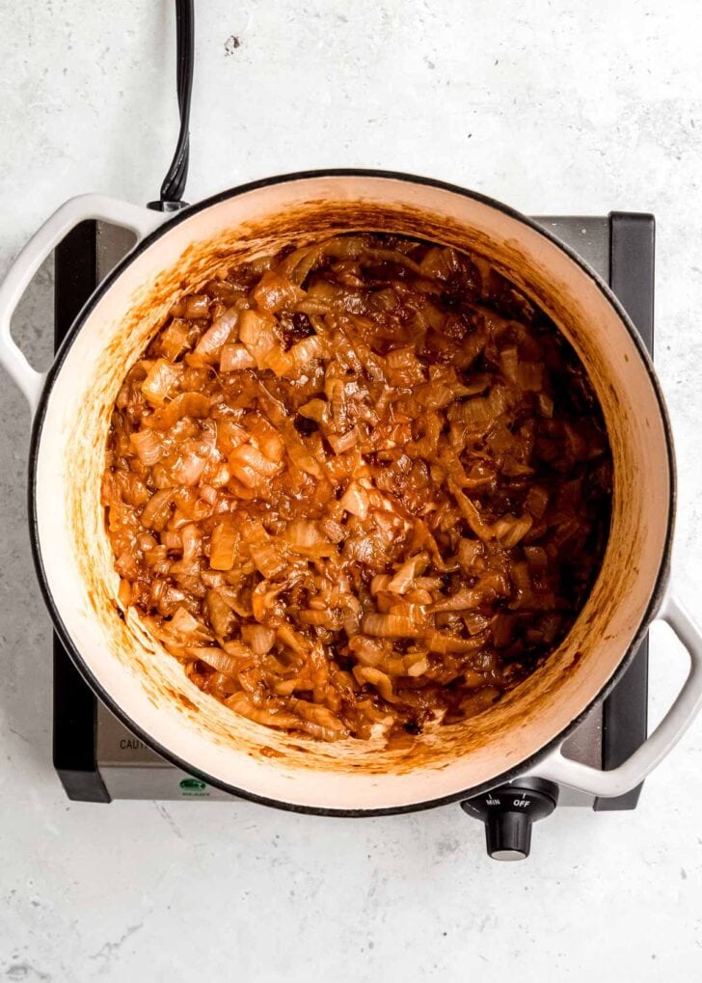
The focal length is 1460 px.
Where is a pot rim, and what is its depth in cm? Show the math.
Pixel: (38, 437)
Edge pixels: (219, 192), (465, 796)
Apparent span = sqrt((465 - 219)**2 + (796 - 192)**2) = 652 px
Actual span ~ 24.3 cm
Depth = focal length * actual span / apparent span = 1460 * 24.3 / 652 = 54.4 cm
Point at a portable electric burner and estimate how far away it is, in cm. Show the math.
Pixel: (506, 807)
Edge pixels: (68, 797), (649, 350)
Apparent span = sqrt((649 - 68)**2 + (797 - 350)**2) = 733 px
Actual span ~ 30.8 cm
Depth = focal length * actual span / apparent span = 1460 * 30.8 / 733 = 61.3 cm
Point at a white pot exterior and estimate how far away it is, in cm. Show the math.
Pixel: (163, 675)
Edge pixels: (36, 440), (664, 562)
Apparent span = sqrt((664 - 36)**2 + (562 - 440)**2) = 640 px
Actual span ~ 25.5 cm
Depth = focal length * actual span / apparent span = 1460 * 25.5 / 640 = 58.2 cm
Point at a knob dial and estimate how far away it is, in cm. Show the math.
Pixel: (512, 815)
Edge pixels: (486, 841), (552, 781)
Apparent span = sqrt((552 - 486)**2 + (841 - 781)**2) = 89 px
Actual span ~ 3.8 cm
Depth = focal length * actual span / apparent span = 1460 * 3.8 / 89 = 62.3 cm
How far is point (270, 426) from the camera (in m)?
0.620
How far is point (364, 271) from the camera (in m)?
0.623
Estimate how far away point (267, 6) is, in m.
0.687
